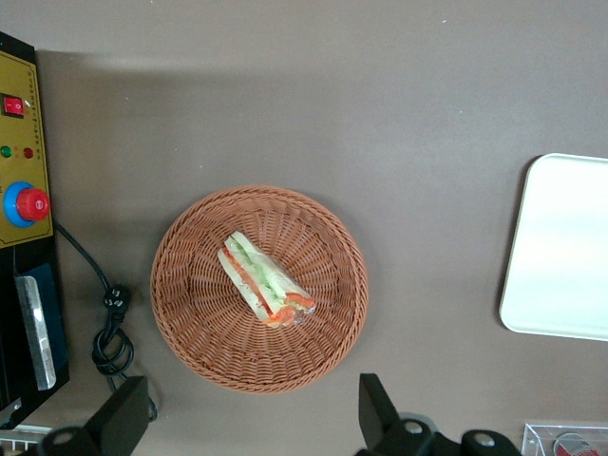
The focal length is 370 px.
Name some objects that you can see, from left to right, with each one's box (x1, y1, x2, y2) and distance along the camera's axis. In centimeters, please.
yellow black control box: [0, 51, 52, 249]; 45.7 cm
round wicker basket: [151, 186, 369, 393]; 54.1 cm
wrapped sandwich: [218, 232, 315, 328]; 41.9 cm
white tray: [500, 154, 608, 340]; 54.6 cm

